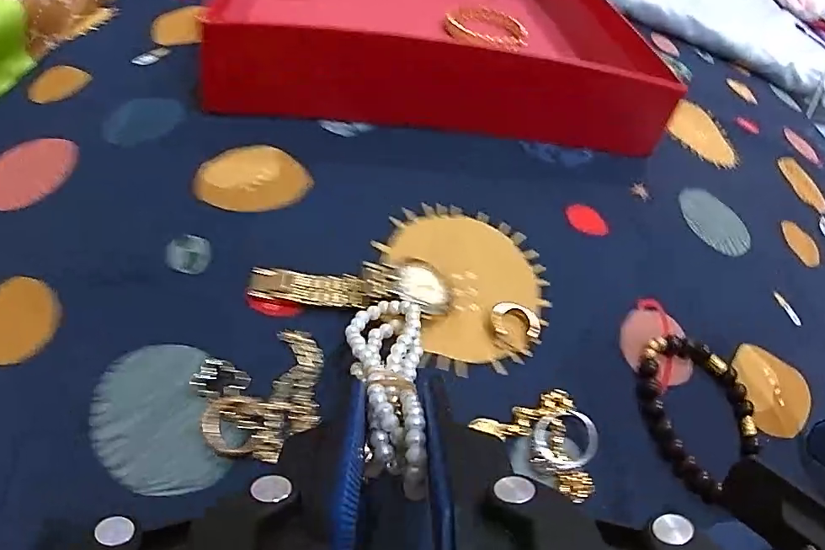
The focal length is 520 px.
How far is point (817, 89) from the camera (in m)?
0.441
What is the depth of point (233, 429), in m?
0.138
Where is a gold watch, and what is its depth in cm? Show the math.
Location: (412, 280)
Endpoints: (252, 274), (450, 290)
Apparent size = √((450 - 252)² + (290 - 274)²) = 199 px
Physical size ≈ 6.9 cm
Distance from the camera = focal length · physical size / apparent size = 520 · 6.9 / 199 = 18.0 cm
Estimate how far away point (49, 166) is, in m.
0.192
